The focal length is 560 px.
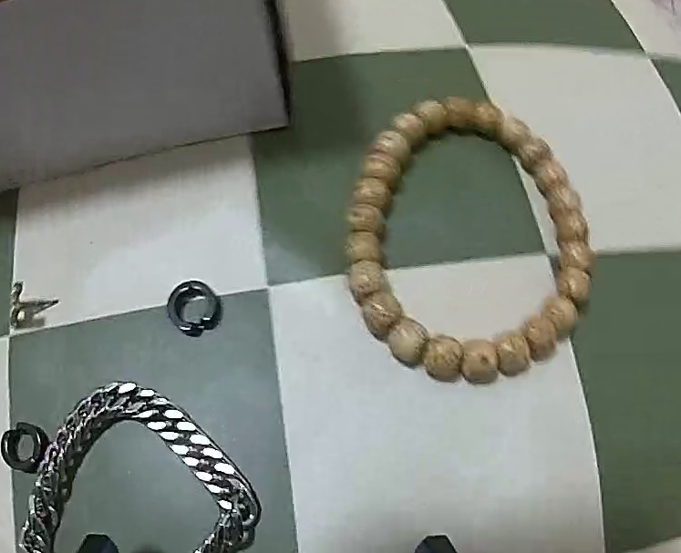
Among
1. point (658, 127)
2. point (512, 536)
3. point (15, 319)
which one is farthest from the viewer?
point (658, 127)

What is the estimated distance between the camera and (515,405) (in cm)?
13.0

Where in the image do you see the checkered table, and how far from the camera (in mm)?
[678, 365], 135 mm

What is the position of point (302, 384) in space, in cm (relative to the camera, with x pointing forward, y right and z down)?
(13.3, -0.9, 2.6)

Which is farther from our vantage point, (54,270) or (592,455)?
(54,270)

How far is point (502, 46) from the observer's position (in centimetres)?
18.0

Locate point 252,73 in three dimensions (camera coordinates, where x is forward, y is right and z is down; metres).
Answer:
(0.142, -0.022, -0.055)

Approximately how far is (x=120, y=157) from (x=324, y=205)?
0.209ft

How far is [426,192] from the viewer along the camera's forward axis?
15.5 centimetres

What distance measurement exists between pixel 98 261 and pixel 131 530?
2.94 inches

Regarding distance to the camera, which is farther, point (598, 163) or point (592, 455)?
point (598, 163)

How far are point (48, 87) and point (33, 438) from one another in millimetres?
92

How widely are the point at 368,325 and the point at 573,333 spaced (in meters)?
0.054

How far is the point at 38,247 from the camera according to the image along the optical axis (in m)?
0.151

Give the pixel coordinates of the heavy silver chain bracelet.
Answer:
[140,494]

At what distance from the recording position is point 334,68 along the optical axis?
174mm

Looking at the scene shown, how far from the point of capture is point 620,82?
0.175 meters

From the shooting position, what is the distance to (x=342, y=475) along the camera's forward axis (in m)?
0.124

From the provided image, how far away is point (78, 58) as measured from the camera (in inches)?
4.72
